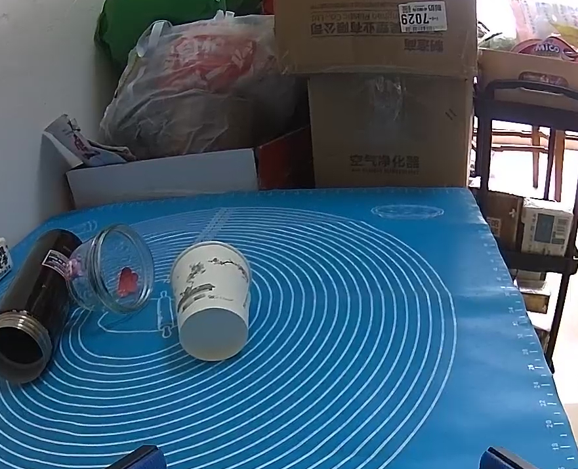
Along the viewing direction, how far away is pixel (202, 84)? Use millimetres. 761 mm.
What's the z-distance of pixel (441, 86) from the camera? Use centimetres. 66.3 cm.
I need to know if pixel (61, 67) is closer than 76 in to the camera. Yes.
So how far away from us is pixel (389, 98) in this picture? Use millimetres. 691 mm.
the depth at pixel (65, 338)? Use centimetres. 41.6 cm.
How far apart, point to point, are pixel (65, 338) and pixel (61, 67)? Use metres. 0.610 m.
